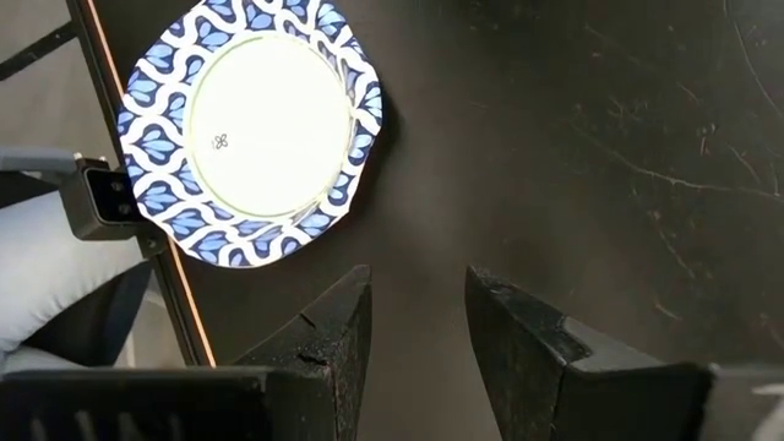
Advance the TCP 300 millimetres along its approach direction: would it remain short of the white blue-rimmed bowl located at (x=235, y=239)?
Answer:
No
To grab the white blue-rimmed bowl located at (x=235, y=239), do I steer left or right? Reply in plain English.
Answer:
The white blue-rimmed bowl located at (x=235, y=239)? left.
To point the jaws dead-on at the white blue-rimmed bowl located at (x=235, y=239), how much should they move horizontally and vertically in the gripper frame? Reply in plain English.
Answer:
You'd move 112 millimetres left and 49 millimetres down.
